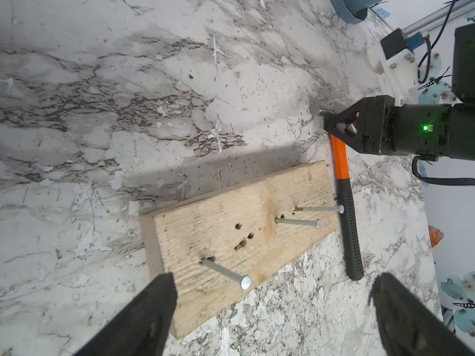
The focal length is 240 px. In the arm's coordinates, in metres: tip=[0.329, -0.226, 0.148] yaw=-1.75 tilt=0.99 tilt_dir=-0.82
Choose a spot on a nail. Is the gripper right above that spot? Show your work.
Nail: pixel (298, 222)
Spot straight below the gripper: (176, 256)
Offset right in the image: about 0.098 m
Offset up in the image: about 0.019 m
Image right, in the arm's axes = (cos(yaw), sin(yaw)) = (cos(-1.75), sin(-1.75)) = (-0.178, -0.984)
Image up, in the arm's axes = (-sin(yaw), cos(yaw)) = (0.984, -0.178)
Move = offset right * image right + offset up * image up = 0.098 * (-0.178, -0.984) + 0.019 * (0.984, -0.178) = (0.001, -0.100) m
New position = tip + move = (0.329, -0.226) + (0.001, -0.100) = (0.330, -0.326) m
Distance to move = sqrt(0.001^2 + (-0.100)^2) = 0.100 m
Lined up (within 0.02 m)? 0.100 >= 0.02, so no
